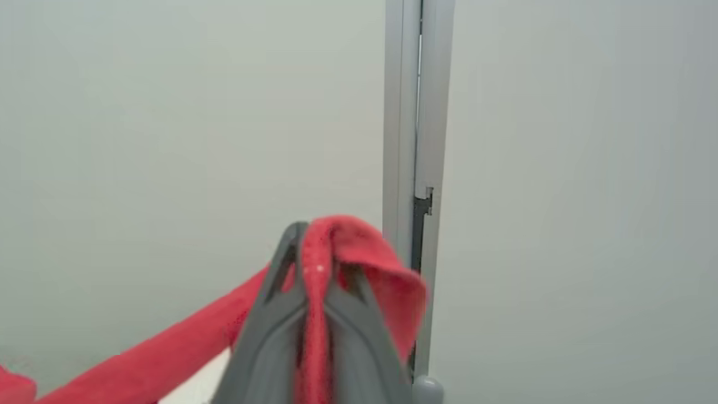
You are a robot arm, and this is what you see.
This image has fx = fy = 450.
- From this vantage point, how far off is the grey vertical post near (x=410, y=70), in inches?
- Around 19.9in
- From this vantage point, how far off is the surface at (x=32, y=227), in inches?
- Around 29.6in
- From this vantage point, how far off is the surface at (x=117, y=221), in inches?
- Around 27.1in
